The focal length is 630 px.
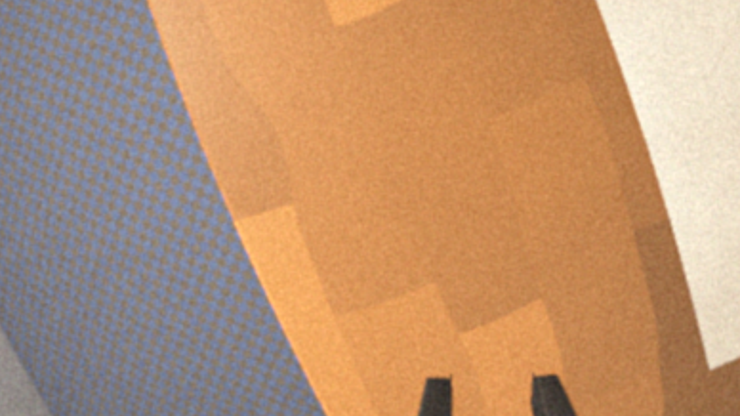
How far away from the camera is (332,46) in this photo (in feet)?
0.716

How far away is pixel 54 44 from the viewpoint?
2.986 feet

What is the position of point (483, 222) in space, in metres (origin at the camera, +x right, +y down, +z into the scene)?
(0.042, 0.005, 0.231)

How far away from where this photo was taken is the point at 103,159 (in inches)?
37.73

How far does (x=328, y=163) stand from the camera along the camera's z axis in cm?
23.2

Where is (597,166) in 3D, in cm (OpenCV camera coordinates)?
(8.3, -1.5, 21.9)

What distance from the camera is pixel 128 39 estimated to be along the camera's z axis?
0.892 meters

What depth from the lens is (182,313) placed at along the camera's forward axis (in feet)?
3.369

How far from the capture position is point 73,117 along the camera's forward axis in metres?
0.943

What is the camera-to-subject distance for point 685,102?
206 millimetres

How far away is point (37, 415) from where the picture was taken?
1110mm

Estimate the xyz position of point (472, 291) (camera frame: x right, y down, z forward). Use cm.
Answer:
(3.9, 3.2, 24.0)

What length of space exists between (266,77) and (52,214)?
93.7cm
